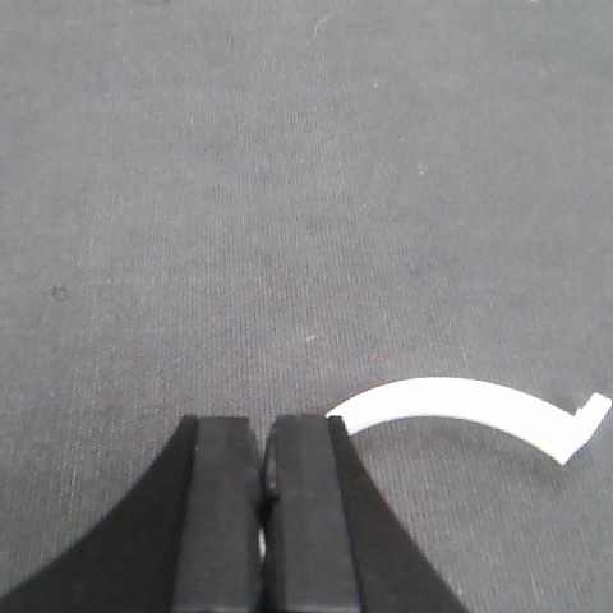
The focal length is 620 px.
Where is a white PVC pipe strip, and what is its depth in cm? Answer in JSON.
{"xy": [499, 408], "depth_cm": 26.0}
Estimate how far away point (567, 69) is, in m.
0.396
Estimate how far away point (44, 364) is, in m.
0.297
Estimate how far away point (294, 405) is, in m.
0.282
